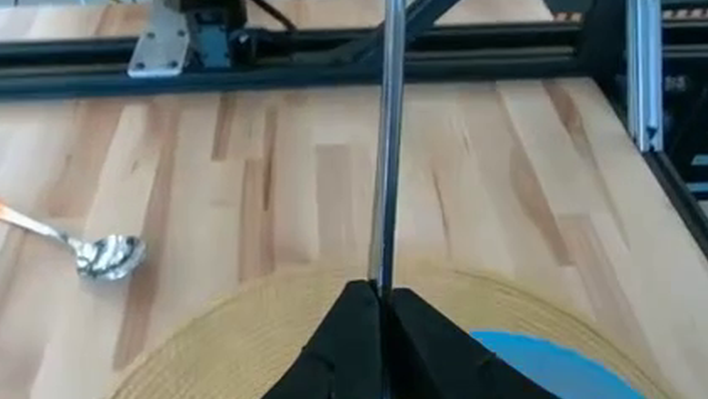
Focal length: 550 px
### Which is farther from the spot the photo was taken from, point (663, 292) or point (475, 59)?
Point (475, 59)

